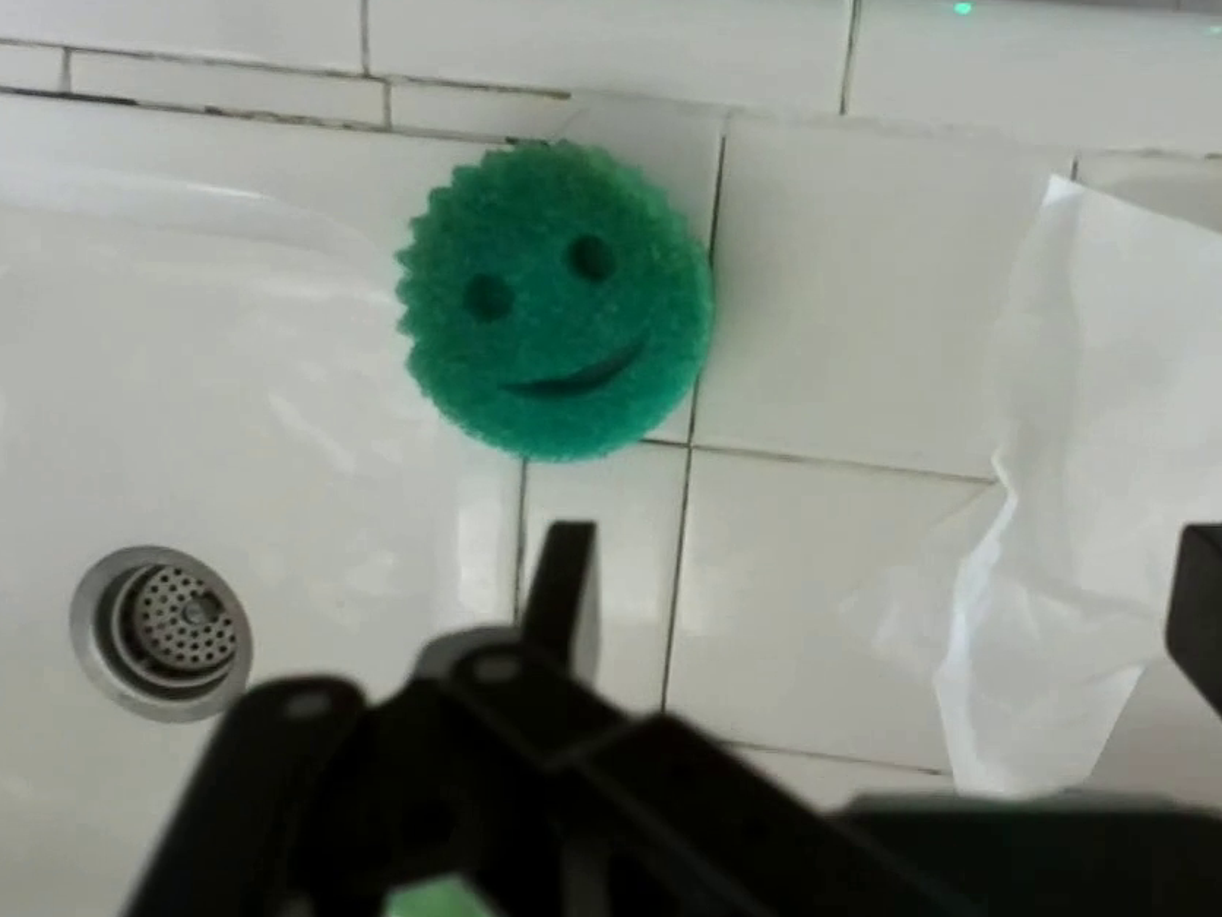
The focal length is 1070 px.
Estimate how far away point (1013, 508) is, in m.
0.35
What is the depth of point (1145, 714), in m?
0.38
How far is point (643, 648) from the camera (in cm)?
39.0
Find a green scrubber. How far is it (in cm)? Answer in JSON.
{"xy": [557, 266], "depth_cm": 31.9}
